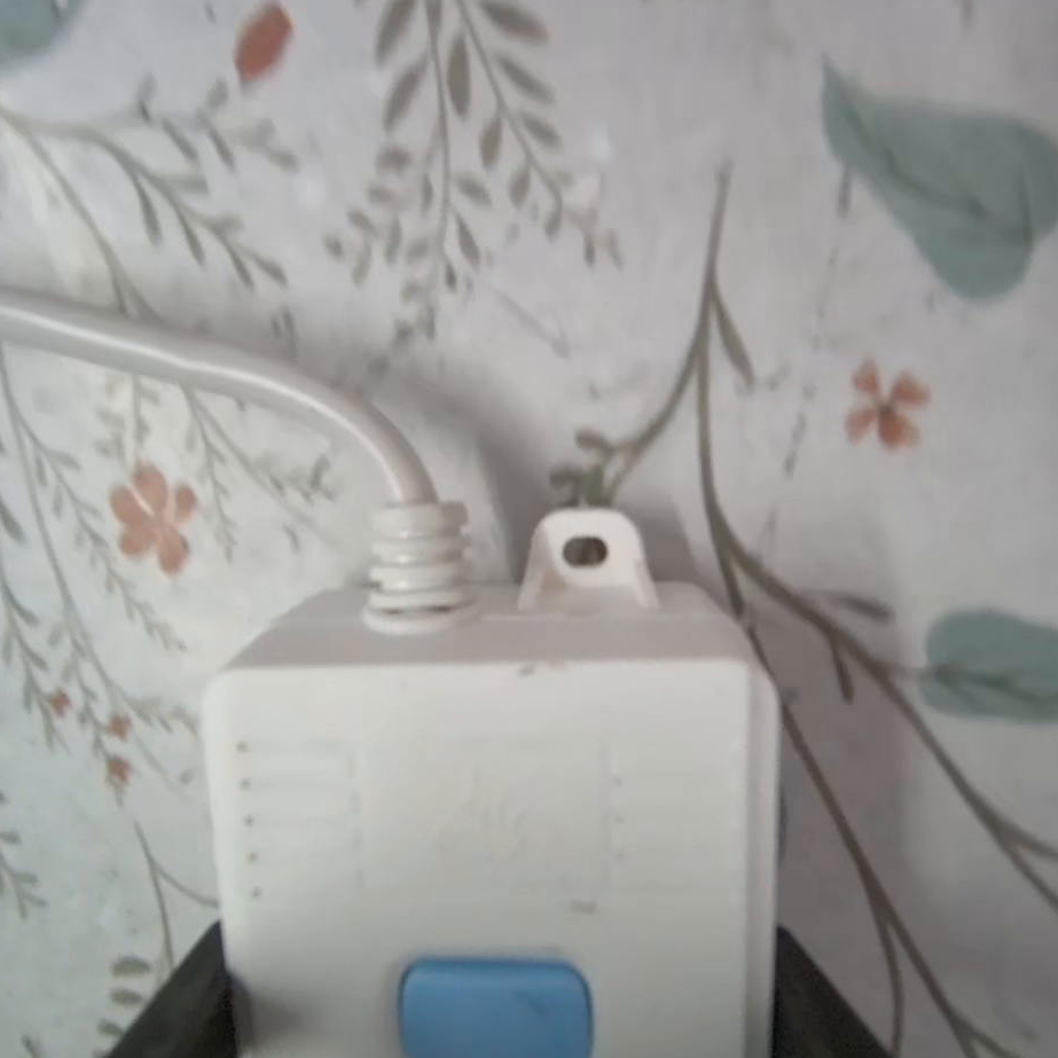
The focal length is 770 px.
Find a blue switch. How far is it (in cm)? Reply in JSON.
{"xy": [498, 1019], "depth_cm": 6.9}
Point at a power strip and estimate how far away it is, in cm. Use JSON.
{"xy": [498, 794], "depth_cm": 6.8}
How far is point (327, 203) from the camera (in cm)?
10.7
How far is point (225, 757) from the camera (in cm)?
6.9
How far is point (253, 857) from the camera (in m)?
0.070
